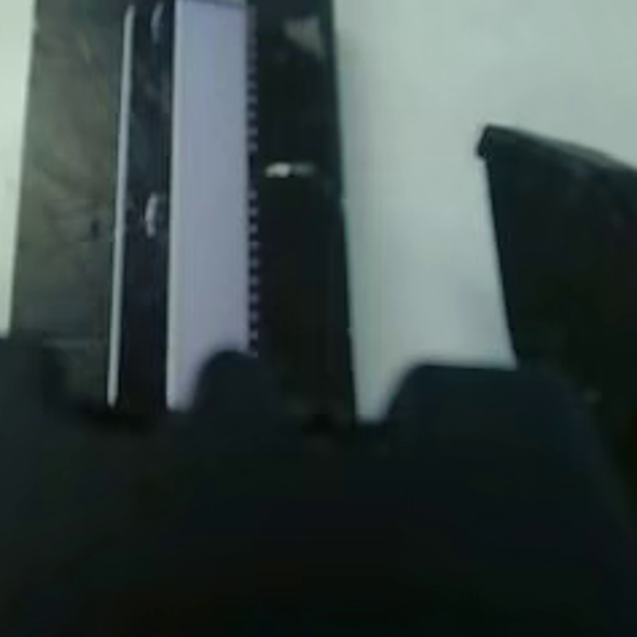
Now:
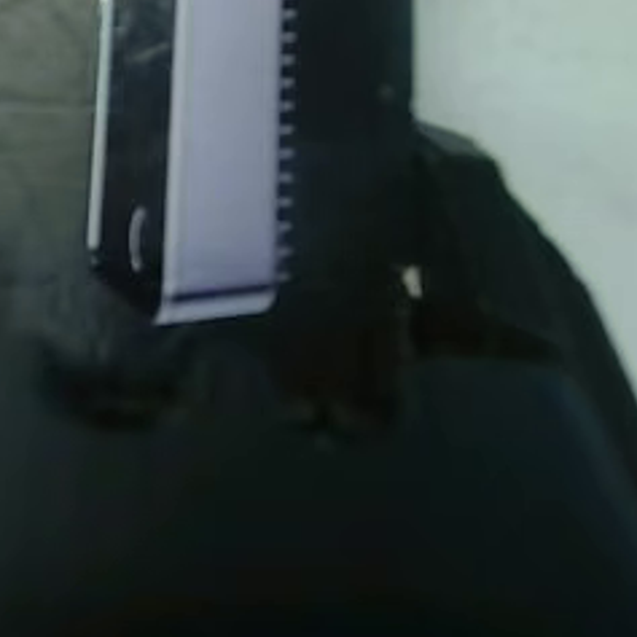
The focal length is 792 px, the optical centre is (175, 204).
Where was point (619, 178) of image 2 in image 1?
out of view
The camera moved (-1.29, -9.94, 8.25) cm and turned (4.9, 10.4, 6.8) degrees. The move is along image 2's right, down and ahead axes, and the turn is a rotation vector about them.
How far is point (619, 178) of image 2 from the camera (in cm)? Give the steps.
Match in image 1: out of view, so can't triangulate
Depth: about 13.8 cm
